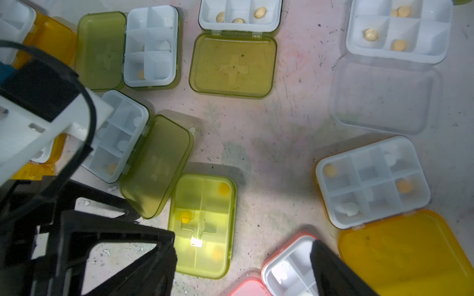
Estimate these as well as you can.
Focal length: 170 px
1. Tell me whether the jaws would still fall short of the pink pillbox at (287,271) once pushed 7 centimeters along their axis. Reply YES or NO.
NO
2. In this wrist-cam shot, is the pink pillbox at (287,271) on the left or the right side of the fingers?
right
